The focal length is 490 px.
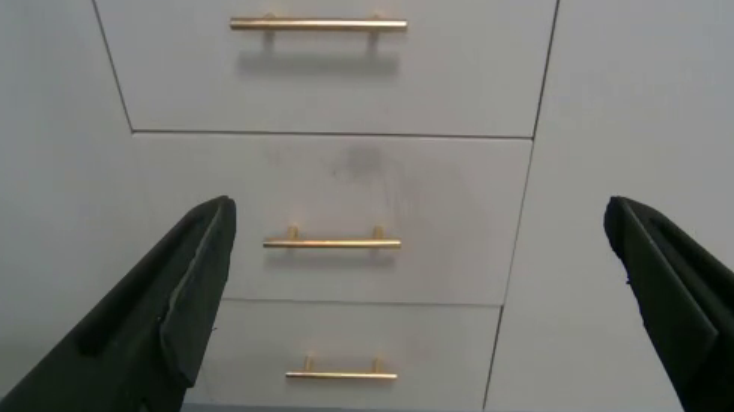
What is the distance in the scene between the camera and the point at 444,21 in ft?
1.370

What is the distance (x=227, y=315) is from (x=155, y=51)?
34.3cm

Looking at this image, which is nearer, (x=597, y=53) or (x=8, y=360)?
(x=597, y=53)

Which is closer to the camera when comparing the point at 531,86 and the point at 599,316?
the point at 531,86

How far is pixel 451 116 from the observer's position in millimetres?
466

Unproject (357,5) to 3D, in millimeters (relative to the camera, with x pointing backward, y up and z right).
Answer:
(-415, 167, -8)

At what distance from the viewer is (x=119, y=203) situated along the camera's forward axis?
0.553 metres

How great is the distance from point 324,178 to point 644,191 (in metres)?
0.332

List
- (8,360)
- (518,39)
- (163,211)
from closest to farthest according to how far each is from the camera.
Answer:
(518,39) → (163,211) → (8,360)

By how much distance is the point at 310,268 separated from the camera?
58.8cm

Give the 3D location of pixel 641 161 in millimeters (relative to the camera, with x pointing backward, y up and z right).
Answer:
(-479, 44, 273)

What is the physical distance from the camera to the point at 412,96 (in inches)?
18.02

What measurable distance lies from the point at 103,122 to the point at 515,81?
39.8 centimetres

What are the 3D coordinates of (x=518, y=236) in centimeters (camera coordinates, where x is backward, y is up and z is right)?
(-54.2, -3.4, 16.9)

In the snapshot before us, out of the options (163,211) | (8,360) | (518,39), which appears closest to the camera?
(518,39)

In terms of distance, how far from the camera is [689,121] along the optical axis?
1.482 ft

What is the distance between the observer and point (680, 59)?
1.380 feet

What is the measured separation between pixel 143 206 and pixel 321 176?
0.673 ft

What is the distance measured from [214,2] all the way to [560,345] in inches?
22.40

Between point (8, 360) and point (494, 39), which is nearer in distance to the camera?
point (494, 39)

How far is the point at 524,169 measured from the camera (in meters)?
0.492

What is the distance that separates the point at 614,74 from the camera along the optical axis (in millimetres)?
432

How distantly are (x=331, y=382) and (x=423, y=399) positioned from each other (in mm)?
142
